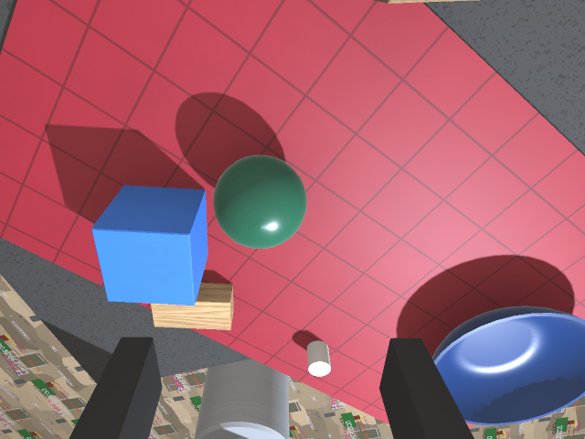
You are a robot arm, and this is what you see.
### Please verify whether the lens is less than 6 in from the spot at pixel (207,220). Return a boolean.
False

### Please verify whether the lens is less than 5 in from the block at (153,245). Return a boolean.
False

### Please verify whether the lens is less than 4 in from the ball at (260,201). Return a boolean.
False

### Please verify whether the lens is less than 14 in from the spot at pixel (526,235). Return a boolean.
True

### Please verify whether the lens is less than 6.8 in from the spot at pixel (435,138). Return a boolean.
False

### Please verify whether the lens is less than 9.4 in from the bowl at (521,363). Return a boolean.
False

